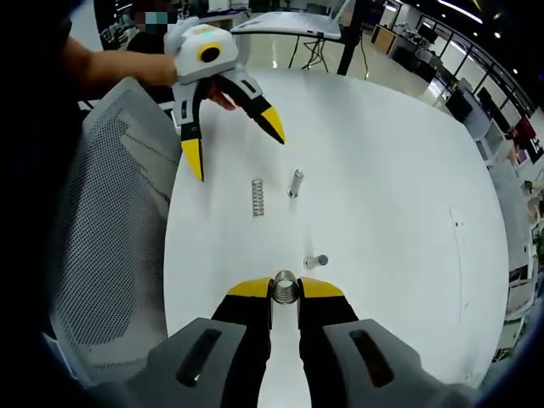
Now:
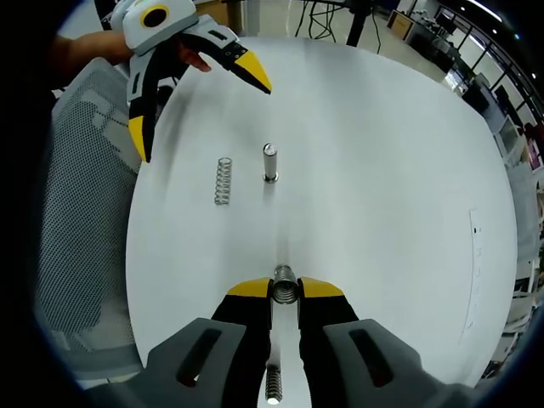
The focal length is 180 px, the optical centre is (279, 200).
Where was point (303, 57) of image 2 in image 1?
[305, 90]
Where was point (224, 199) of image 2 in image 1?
[260, 211]
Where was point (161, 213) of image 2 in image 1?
[204, 225]
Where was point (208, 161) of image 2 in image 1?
[243, 181]
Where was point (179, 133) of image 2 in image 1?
[211, 158]
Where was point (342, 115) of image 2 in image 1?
[341, 142]
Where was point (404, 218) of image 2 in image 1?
[393, 218]
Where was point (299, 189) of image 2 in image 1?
[315, 201]
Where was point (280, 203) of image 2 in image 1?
[303, 212]
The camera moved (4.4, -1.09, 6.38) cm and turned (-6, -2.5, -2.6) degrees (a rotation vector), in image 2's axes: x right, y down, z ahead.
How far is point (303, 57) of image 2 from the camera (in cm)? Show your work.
Match in image 1: (305, 90)
Lens distortion: too large to triangulate
Estimated depth ≈ 28.3 cm
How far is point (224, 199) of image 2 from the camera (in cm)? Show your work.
Match in image 1: (260, 211)
Lens distortion: small
Without the rotation = (260, 211) rotated by (6, 2.5, 2.6) degrees = (268, 191)
Shift in x = 268 - 224 = 44 px
Pixels from centre = 268 - 279 = -11 px
Depth = (focal length × move right - pixels from centre × move ahead) / shift = (180 × 4.4 - (-11) × 6.38) / 44 = (792 - (-70.18)) / 44 = 862.18 / 44 = 19.6 cm
